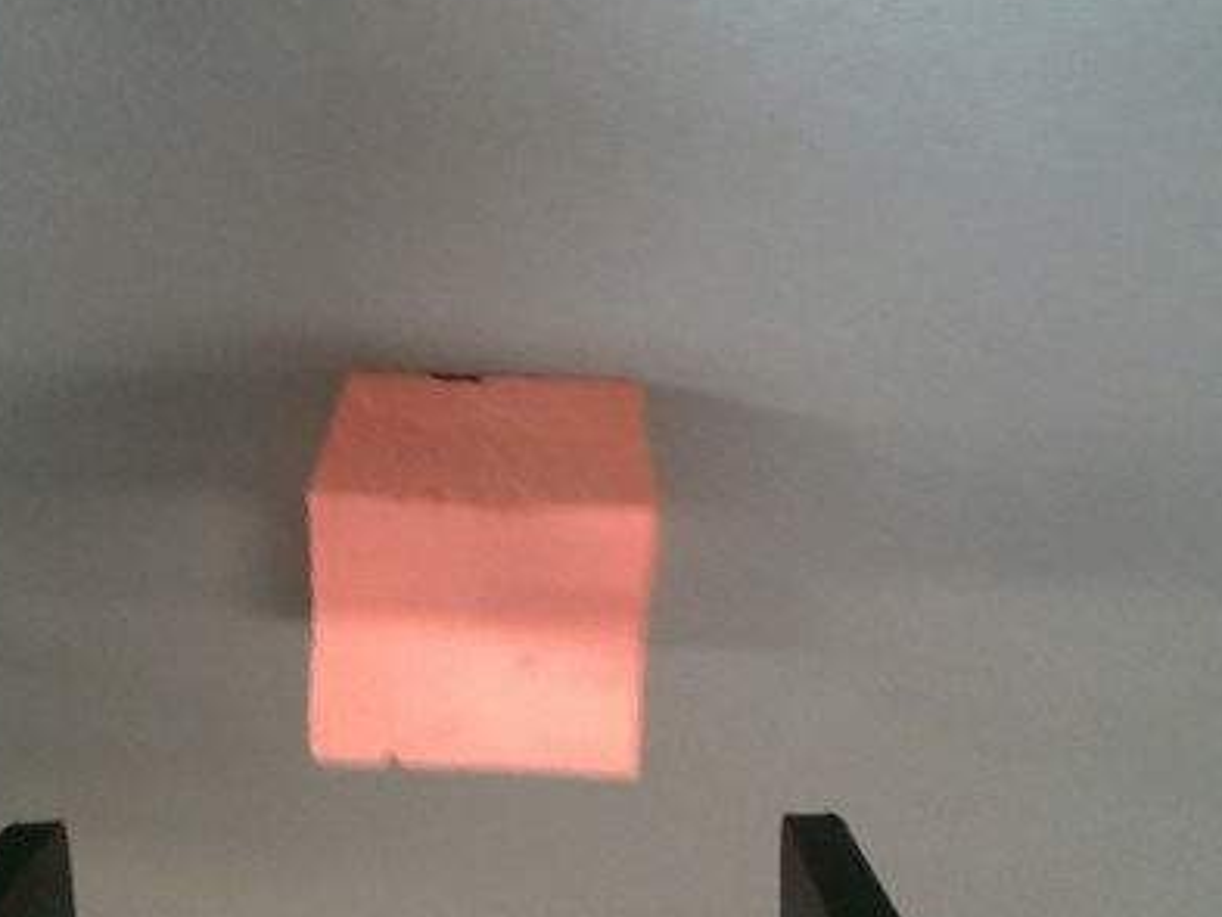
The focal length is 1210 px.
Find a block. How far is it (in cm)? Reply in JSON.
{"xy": [477, 573], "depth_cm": 22.6}
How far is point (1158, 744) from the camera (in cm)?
29.6
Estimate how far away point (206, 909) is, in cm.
33.6
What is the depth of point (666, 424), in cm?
27.2
